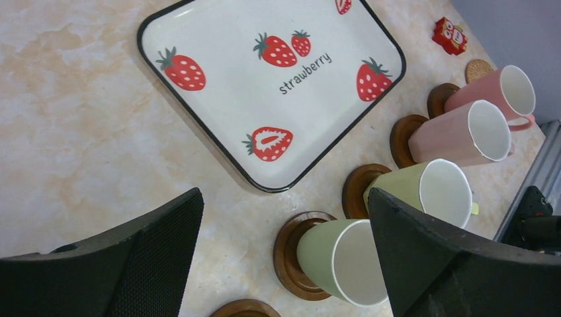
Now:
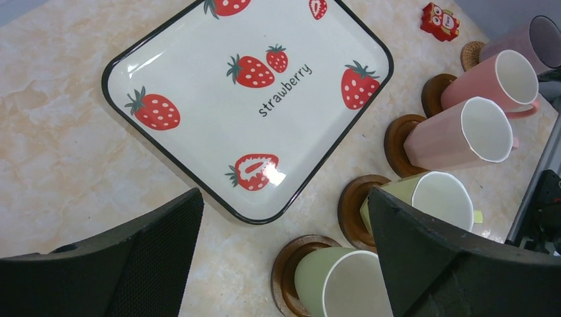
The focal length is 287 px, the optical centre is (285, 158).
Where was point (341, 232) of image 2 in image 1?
[344, 213]
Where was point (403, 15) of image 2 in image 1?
[418, 25]
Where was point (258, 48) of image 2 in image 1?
[284, 30]
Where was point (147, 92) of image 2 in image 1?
[178, 52]
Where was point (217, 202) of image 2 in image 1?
[232, 165]
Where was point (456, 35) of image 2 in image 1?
[463, 50]
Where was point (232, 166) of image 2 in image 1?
[249, 135]
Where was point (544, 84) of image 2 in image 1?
[535, 110]
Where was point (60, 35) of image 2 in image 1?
out of view
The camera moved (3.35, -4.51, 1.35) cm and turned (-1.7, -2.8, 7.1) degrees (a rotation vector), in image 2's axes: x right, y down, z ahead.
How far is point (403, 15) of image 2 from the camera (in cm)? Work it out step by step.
Match in image 1: (418, 25)
Lens distortion: small
Corrected for the turn = (418, 25) rotated by (1.7, 2.8, -7.1) degrees = (419, -6)
Parallax in y = -6 - 15 = -21 px
Pixels from centre = -6 - 158 = -164 px
Depth = (focal length * move down - pixels from centre * move ahead) / parallax = (287 * (-4.51) - (-164) * 1.35) / (-21) = (-1294.37 - (-221.4)) / (-21) = -1072.97 / (-21) = 51.1 cm
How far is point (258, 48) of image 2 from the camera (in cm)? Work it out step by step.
Match in image 1: (284, 30)
Lens distortion: small
Corrected for the turn = (284, 30) rotated by (1.7, 2.8, -7.1) degrees = (282, 20)
Parallax in y = 20 - 48 = -28 px
Pixels from centre = 20 - 158 = -138 px
Depth = (focal length * move down - pixels from centre * move ahead) / parallax = (287 * (-4.51) - (-138) * 1.35) / (-28) = (-1294.37 - (-186.3)) / (-28) = -1108.07 / (-28) = 39.6 cm
